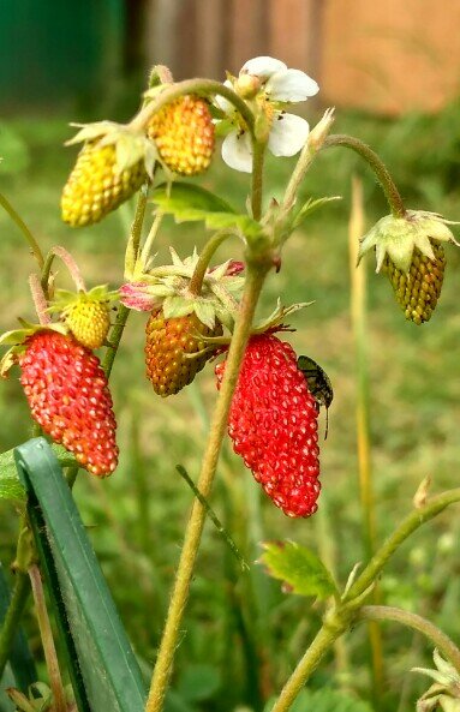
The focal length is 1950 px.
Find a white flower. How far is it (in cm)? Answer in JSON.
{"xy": [273, 105], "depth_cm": 24.5}
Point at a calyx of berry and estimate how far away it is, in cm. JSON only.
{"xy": [181, 294], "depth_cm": 23.6}
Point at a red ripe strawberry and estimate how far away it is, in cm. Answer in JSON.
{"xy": [276, 424], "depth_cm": 23.2}
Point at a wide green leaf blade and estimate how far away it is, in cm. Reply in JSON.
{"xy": [203, 208], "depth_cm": 21.3}
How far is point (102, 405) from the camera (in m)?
0.231
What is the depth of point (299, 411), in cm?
23.5
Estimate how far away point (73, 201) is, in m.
0.205
